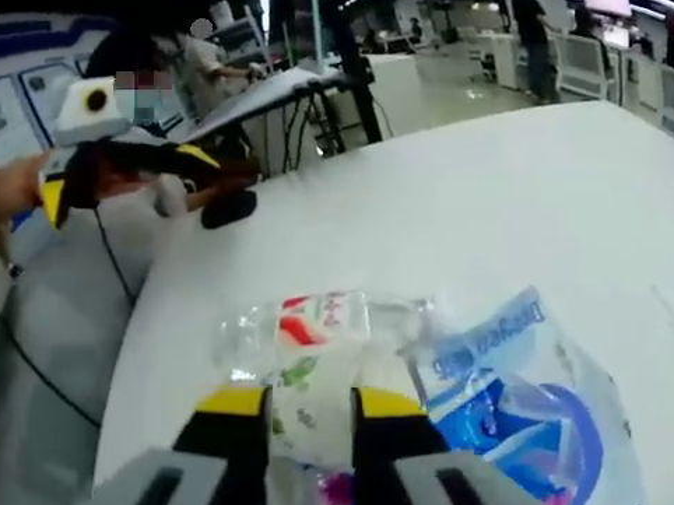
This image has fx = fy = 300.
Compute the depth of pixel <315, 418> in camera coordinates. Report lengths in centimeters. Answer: Relative to the camera, pixel <315, 418> sits at a depth of 11.4 centimeters.
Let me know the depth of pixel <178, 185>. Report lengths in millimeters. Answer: The camera is separated from pixel <178, 185> by 755 millimeters.
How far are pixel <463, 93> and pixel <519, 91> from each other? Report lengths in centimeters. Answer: The Euclidean distance from pixel <463, 93> to pixel <519, 91> measures 79.5 centimeters.
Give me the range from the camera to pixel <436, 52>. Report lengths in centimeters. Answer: Pixel <436, 52> has a depth from the camera of 448.9 centimeters.
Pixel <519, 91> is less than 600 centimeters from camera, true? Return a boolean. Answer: true
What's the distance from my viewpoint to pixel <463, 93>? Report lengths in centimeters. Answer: From the lens, pixel <463, 93> is about 310.9 centimeters away.
